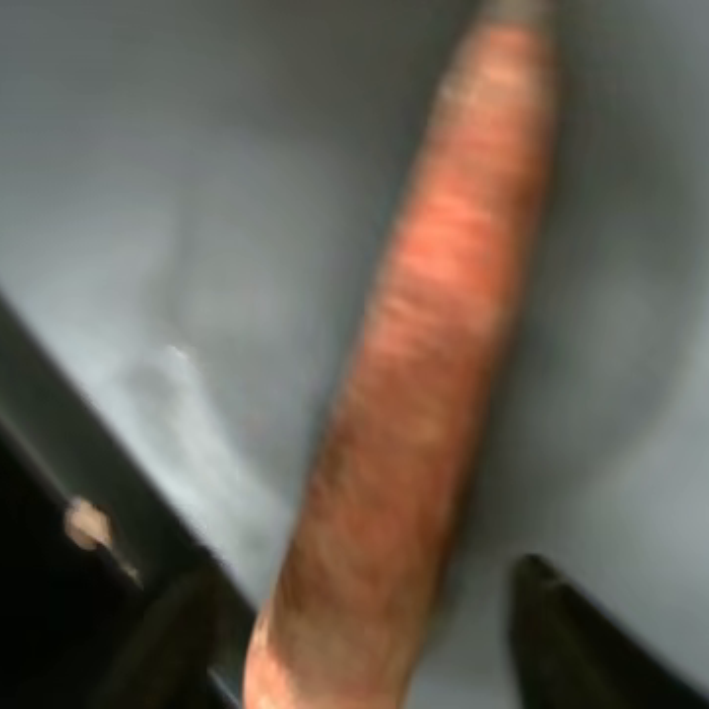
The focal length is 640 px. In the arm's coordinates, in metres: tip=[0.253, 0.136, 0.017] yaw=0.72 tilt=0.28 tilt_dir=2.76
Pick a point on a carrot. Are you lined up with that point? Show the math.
Carrot: pixel (339, 629)
Where the gripper would land: (359, 582)
Error right in the picture ≈ -0.003 m
Error up in the picture ≈ -0.007 m
Picture right, in the arm's axes = (cos(yaw), sin(yaw)) = (cos(0.72), sin(0.72)) = (0.752, 0.659)
Picture up, in the arm's axes = (-sin(yaw), cos(yaw)) = (-0.659, 0.752)
Move = error right · picture right + error up · picture up = -0.003 · (0.752, 0.659) + (-0.007) · (-0.659, 0.752) = (0.002, -0.007) m
Target = tip + move = (0.253, 0.136) + (0.002, -0.007) = (0.255, 0.129) m
Length of the move = √(0.002² + (-0.007)²) = 0.007 m
Lined up (within 0.02 m)? 0.007 < 0.02, so yes
